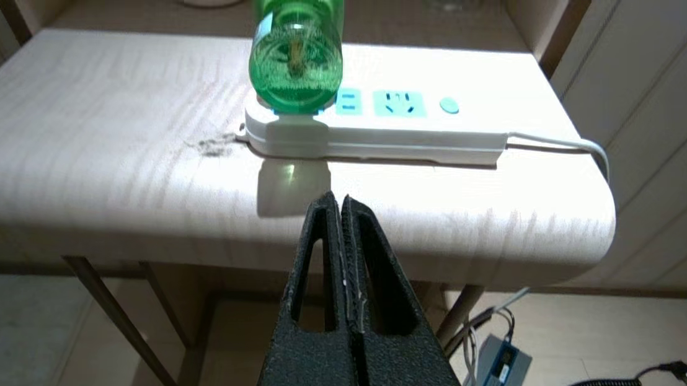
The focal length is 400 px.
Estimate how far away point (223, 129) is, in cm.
30.2
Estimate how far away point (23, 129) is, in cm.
30.4
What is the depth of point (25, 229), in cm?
29.2
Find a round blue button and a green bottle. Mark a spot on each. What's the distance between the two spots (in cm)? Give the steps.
Round blue button: pixel (447, 103), depth ≈ 27.0 cm
Green bottle: pixel (296, 50), depth ≈ 17.6 cm
Offset in the image plane ≈ 10.2 cm
Depth offset = 27.0 − 17.6 = 9.4 cm
Total distance = √(offset in the image plane² + depth offset²) = √(10.2² + 9.4²) = 13.9 cm
